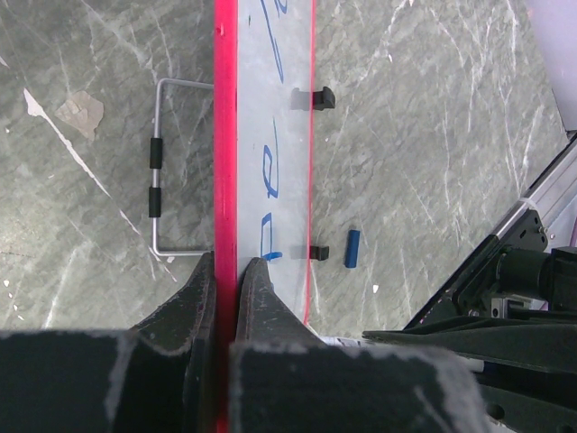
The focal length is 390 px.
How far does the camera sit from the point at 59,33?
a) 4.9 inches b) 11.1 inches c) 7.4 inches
b
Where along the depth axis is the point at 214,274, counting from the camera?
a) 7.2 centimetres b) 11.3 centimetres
b
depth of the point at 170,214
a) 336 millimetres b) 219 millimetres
a
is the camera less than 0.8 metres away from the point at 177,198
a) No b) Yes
b
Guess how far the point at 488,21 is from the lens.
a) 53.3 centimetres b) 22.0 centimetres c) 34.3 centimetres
a
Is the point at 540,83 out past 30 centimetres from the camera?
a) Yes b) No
a
